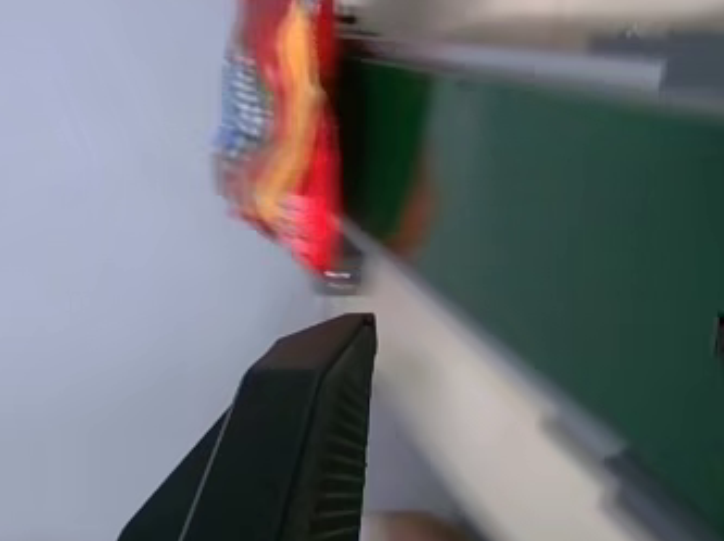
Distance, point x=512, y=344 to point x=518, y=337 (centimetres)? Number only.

0.4

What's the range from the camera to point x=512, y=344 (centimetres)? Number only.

24.7

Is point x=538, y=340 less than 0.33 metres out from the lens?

yes

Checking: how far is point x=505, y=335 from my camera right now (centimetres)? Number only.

25.2

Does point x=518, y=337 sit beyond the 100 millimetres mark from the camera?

yes

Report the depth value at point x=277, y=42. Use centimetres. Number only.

43.7

